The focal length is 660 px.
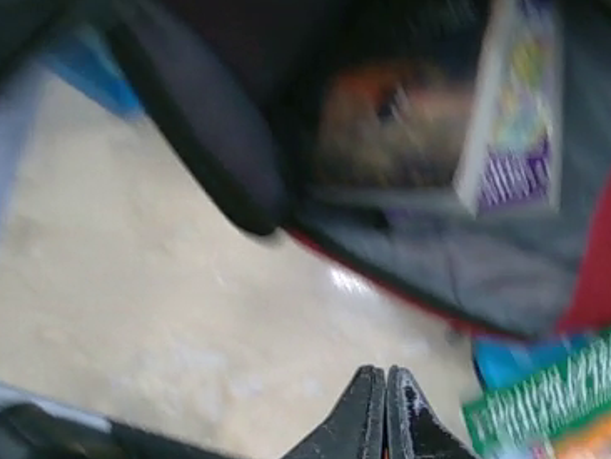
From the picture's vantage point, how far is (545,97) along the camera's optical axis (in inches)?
18.17

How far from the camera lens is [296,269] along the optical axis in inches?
22.21

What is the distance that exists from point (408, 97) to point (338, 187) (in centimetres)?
8.7

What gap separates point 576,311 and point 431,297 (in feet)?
0.304

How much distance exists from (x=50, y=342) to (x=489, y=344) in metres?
0.439

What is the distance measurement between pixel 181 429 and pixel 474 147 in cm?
34.0

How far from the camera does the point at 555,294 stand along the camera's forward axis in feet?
1.253

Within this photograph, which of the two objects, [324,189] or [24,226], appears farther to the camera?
[24,226]

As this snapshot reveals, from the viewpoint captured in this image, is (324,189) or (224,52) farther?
(324,189)

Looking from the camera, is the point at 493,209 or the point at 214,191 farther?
the point at 493,209

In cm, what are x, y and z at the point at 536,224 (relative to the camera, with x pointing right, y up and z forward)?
(16.1, 0.4, 44.5)

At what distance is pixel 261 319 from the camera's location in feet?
1.855

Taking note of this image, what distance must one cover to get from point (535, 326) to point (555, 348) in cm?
2.2

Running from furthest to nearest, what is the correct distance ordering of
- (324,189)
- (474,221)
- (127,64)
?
(324,189) > (474,221) > (127,64)

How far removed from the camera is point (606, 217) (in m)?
0.335

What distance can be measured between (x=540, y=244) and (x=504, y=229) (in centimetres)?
2.6

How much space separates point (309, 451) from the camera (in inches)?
3.63

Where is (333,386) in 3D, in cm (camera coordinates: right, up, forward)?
(2.2, -12.5, 51.7)

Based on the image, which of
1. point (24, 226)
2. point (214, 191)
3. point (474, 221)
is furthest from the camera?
point (24, 226)

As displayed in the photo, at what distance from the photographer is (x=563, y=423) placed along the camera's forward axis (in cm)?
36.5

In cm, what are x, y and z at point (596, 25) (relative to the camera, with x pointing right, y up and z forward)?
(20.4, 14.3, 45.4)

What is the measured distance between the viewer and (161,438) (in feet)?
1.871

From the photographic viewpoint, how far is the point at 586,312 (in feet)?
1.147
